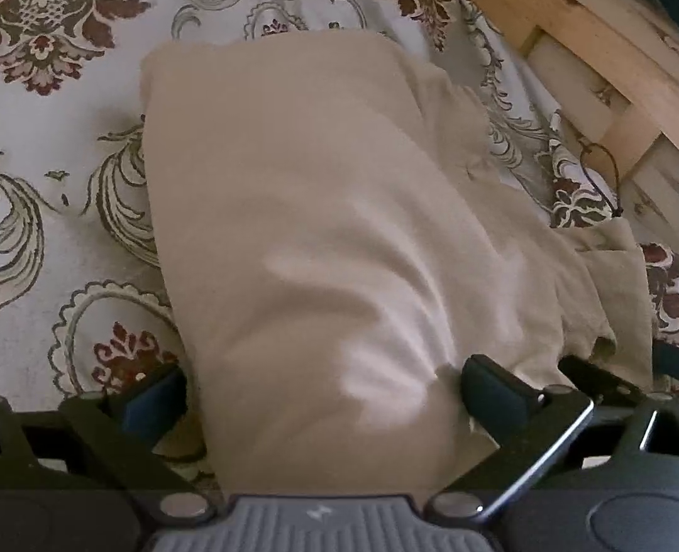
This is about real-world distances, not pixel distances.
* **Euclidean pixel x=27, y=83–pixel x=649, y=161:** 57cm
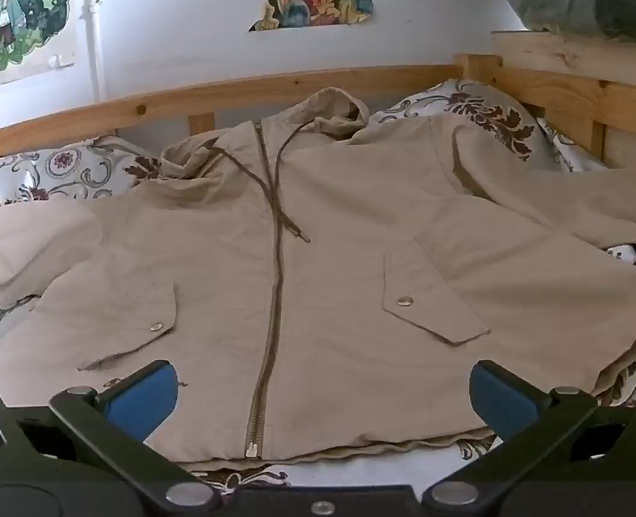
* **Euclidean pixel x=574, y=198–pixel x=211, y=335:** 43cm
